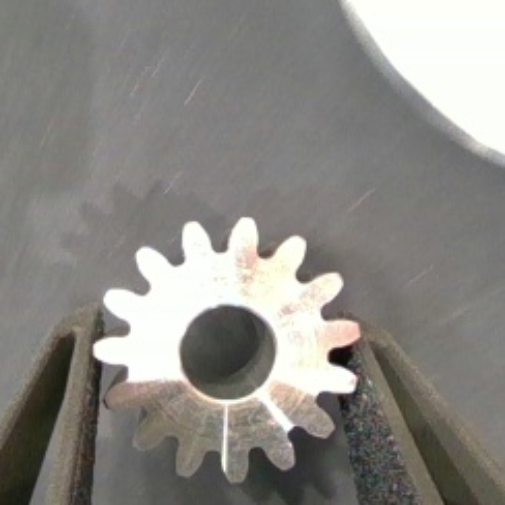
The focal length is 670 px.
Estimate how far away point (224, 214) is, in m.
0.153
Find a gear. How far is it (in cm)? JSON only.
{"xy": [218, 404], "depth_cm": 10.7}
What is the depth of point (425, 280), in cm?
15.5
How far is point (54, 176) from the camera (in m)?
0.152
